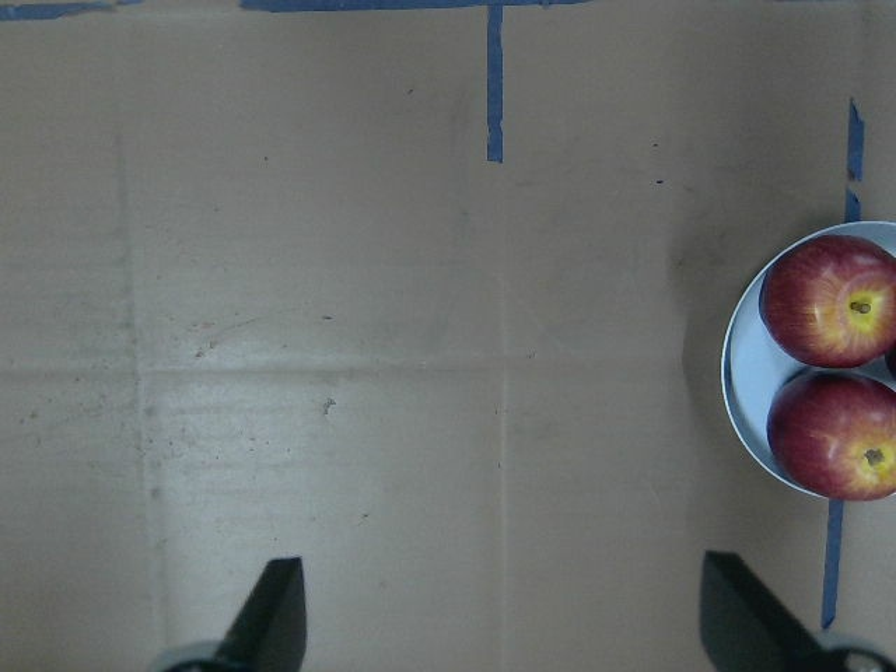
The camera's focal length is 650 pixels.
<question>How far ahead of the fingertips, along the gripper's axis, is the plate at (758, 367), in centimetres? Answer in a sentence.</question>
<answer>For the fingertips to be even with the plate at (758, 367), the arm must advance 27.4 cm.</answer>
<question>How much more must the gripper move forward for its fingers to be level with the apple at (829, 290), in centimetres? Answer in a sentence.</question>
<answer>Along the gripper's pointing direction, the apple at (829, 290) lies ahead of the fingertips by 21.3 cm.</answer>
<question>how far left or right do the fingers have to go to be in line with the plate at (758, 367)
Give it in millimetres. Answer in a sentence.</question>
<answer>The arm's lateral step to align the jaws with the plate at (758, 367) is 191 mm right.</answer>
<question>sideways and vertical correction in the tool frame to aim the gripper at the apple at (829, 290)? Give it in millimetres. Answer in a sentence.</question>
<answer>The sideways and vertical offset from the gripper's axis to the apple at (829, 290) is 200 mm right and 60 mm up.</answer>
